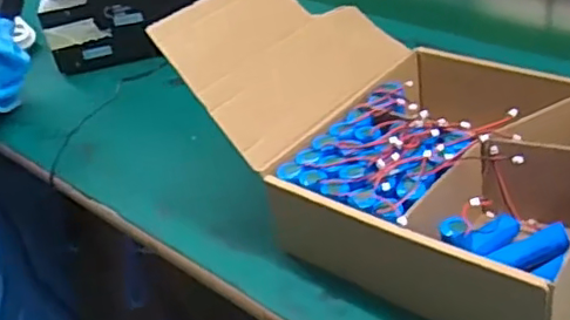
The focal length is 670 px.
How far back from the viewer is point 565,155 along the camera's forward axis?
1.405 feet

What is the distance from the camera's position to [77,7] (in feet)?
2.415

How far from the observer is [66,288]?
1.035 metres

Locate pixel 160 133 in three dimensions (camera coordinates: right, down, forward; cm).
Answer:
(-11.6, -2.6, 63.9)

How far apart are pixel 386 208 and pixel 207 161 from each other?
0.240 m

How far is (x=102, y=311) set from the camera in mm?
1083

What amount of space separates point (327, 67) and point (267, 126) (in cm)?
7.8

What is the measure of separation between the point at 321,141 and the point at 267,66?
0.069m

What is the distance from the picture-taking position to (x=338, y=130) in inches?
19.03

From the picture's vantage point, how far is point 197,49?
0.459 meters

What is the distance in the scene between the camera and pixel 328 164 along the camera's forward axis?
0.449 m

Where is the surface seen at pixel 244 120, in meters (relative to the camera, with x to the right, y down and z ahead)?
(-0.027, -0.028, 0.464)

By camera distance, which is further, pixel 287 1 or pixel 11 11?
pixel 11 11

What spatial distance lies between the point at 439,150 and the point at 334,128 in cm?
8.5

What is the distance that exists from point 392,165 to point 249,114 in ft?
0.349

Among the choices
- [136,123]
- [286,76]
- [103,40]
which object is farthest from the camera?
[103,40]

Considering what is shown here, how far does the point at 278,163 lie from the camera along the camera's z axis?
45.9 centimetres

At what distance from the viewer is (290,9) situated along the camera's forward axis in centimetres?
51.6

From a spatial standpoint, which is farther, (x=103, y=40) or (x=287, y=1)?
(x=103, y=40)

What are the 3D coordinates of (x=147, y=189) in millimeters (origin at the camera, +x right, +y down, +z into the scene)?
(-115, 24, 580)

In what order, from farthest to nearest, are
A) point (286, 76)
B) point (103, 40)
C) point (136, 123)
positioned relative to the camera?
point (103, 40) > point (136, 123) > point (286, 76)

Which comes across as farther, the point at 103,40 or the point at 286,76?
the point at 103,40

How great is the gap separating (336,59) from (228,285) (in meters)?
0.189
